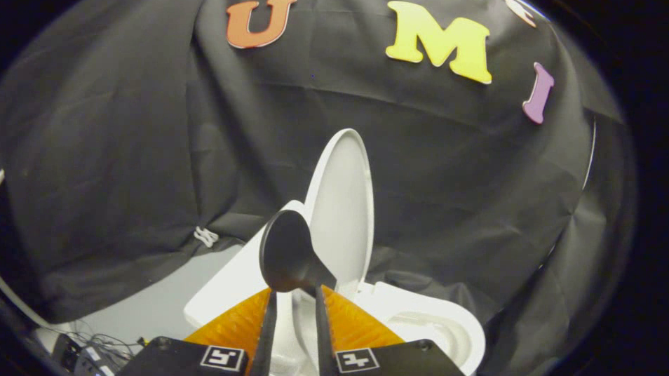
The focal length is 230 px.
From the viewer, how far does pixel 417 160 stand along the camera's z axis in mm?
844

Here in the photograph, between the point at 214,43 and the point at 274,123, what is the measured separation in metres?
0.583

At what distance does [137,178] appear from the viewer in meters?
0.727

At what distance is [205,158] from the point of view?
1.059m

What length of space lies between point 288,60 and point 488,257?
1.357 meters

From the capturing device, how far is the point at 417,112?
756mm

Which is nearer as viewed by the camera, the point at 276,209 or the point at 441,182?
the point at 441,182

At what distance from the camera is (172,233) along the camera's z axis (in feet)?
3.268

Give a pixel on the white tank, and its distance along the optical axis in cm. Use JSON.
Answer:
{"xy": [231, 281], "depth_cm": 27.2}

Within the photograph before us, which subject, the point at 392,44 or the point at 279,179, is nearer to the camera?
the point at 392,44

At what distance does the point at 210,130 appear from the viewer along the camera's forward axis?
1.000 metres

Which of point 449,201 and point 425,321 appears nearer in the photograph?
point 425,321

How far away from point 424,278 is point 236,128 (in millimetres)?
1309

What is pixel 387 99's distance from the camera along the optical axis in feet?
2.514

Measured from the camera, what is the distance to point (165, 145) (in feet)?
2.701

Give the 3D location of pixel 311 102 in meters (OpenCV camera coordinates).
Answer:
(-0.082, -0.396, 0.850)

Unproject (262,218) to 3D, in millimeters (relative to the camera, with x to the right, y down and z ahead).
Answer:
(-408, 199, 1235)

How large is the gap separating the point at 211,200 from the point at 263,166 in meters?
0.431
